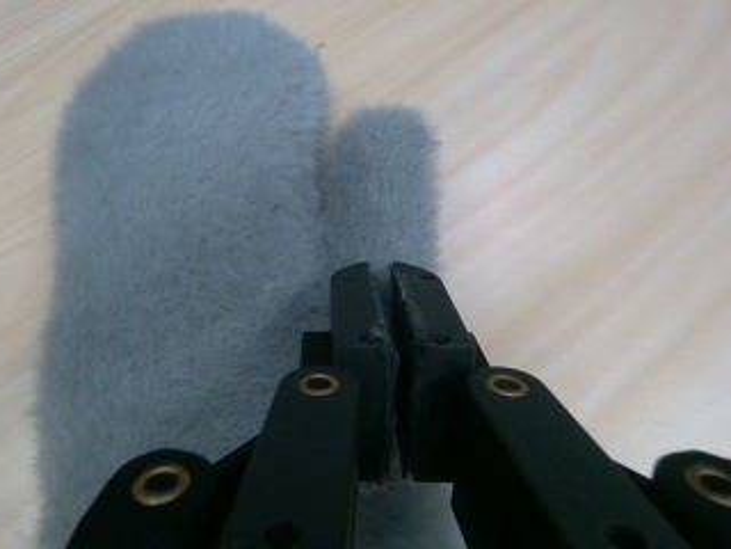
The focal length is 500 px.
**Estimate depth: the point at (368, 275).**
10.8 centimetres

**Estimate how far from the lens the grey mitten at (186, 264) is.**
14.1 centimetres

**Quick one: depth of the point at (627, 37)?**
18.6 centimetres

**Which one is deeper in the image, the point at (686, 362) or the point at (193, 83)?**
the point at (193, 83)

